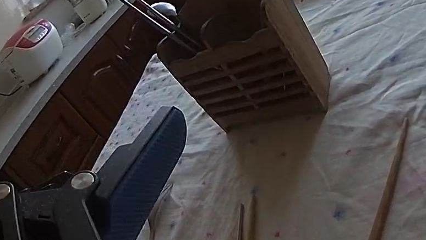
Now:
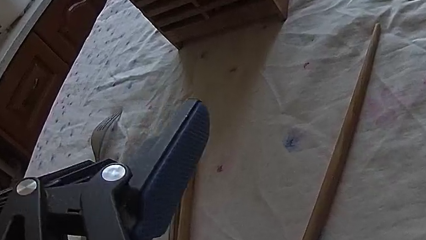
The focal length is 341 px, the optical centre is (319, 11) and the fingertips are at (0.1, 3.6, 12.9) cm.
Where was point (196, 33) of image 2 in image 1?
[244, 121]
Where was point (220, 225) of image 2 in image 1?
out of view
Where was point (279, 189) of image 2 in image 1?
out of view
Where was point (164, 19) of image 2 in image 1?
[217, 107]
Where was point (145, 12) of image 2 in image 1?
[199, 100]
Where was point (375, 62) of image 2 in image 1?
[405, 149]
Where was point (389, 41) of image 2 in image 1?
[415, 132]
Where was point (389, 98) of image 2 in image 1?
[416, 177]
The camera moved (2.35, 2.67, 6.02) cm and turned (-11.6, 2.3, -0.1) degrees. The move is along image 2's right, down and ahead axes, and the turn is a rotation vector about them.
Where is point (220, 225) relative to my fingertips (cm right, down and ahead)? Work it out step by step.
In image 1: out of view, so can't triangulate
Depth ≈ 18.2 cm
Right of the camera ≈ -6.4 cm
Down from the camera ≈ 13.8 cm
From the fingertips = (right, down, depth) - fingertips = (-6.4, 13.8, 18.2) - (0.1, 3.6, 12.9) = (-6.5, 10.2, 5.3) cm
Between the fingers? no
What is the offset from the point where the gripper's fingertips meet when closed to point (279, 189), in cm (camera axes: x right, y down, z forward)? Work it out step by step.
In image 1: out of view, so can't triangulate
Depth ≈ 18.8 cm
Right of the camera ≈ -2.5 cm
Down from the camera ≈ 10.9 cm
From the fingertips = (right, down, depth) - fingertips = (-2.5, 10.9, 18.8) - (0.1, 3.6, 12.9) = (-2.6, 7.3, 5.9) cm
Between the fingers? no
